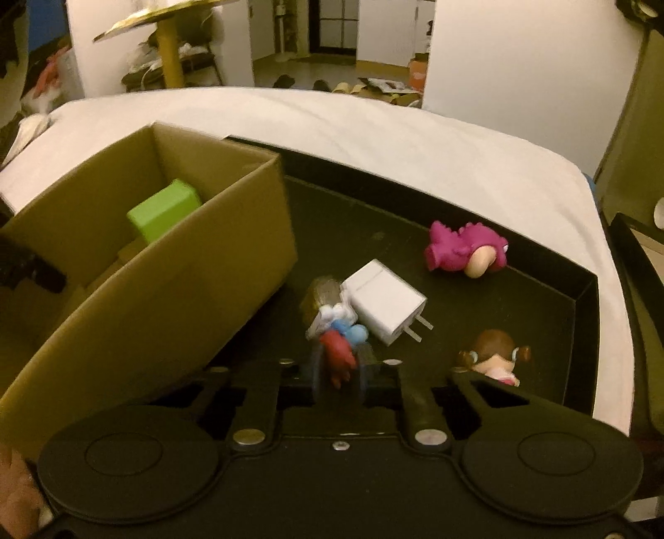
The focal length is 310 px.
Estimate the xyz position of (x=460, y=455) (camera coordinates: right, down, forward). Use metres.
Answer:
(0.023, 0.035, 0.049)

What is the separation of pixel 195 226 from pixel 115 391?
3.27 inches

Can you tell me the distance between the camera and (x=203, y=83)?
1381 mm

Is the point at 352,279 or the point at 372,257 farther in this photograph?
the point at 372,257

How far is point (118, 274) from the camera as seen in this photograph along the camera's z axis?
9.4 cm

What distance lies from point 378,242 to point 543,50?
1.303 m

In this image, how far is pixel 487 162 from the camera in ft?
1.127

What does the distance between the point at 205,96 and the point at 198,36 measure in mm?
1142

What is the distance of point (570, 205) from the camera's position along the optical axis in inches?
11.38

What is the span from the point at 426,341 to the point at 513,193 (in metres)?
0.221

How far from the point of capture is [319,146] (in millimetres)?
365

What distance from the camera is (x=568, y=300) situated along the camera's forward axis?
0.212 m

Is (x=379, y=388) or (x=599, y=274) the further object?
(x=599, y=274)

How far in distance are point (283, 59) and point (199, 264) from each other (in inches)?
123.52

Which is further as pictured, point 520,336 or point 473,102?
point 473,102

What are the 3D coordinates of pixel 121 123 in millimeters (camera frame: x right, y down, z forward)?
(-482, -331, 493)

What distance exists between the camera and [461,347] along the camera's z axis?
0.621 feet

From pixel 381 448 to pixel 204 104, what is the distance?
2.093 ft

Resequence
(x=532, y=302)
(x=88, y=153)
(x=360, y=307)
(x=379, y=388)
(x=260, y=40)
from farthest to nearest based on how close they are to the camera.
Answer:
(x=260, y=40), (x=88, y=153), (x=532, y=302), (x=360, y=307), (x=379, y=388)

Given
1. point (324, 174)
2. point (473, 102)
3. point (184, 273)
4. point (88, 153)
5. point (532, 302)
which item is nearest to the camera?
point (184, 273)

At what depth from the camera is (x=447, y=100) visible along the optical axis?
118.2cm

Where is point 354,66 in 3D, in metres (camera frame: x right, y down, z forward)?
(0.119, -1.750, 2.194)

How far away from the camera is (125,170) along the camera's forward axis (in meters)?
0.196
